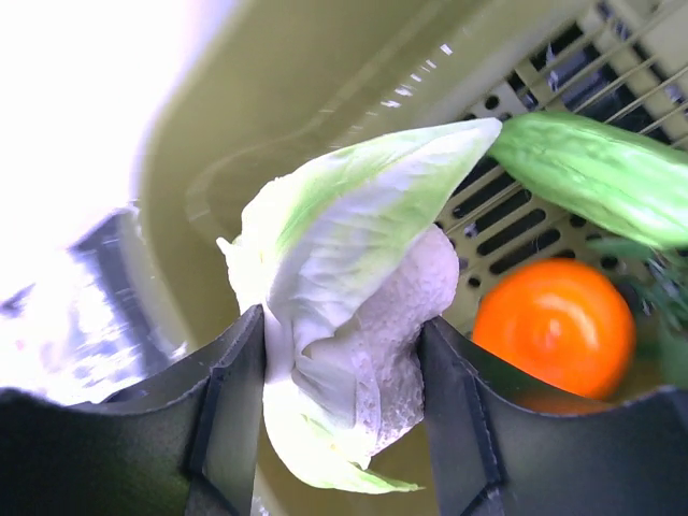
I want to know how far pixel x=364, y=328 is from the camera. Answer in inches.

4.8 in

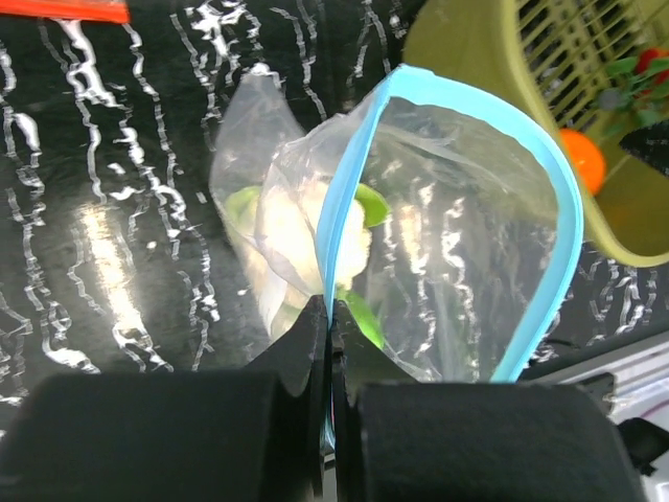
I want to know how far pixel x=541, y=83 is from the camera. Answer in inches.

16.2 in

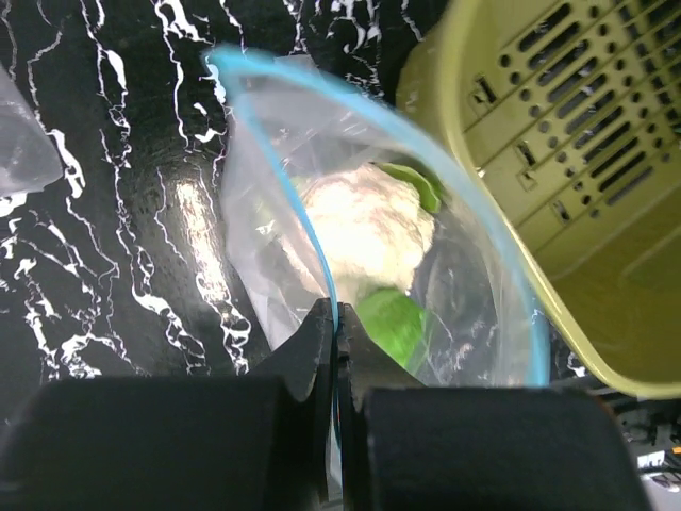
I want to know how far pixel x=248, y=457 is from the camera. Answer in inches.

1.3 in

